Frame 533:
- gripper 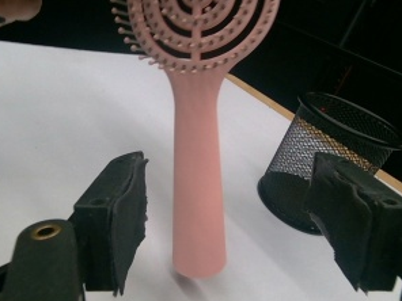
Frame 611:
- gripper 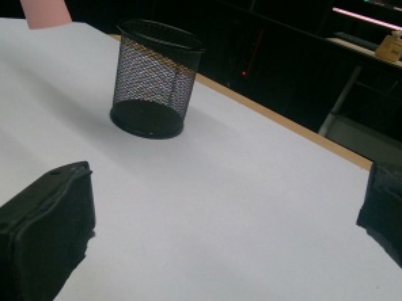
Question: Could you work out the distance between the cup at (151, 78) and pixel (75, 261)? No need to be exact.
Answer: ~22cm

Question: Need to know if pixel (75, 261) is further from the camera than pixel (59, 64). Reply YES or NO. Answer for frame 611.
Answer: NO

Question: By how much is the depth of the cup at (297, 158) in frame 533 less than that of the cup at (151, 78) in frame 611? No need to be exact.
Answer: 4cm

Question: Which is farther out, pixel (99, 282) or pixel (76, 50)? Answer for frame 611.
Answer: pixel (76, 50)

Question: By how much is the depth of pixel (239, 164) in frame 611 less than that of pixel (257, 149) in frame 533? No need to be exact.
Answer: 5cm

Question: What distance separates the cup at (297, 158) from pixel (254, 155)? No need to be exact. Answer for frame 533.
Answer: ~11cm

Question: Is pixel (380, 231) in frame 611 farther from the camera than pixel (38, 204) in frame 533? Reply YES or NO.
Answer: NO

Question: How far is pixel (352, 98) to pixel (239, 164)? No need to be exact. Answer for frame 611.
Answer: ~151cm

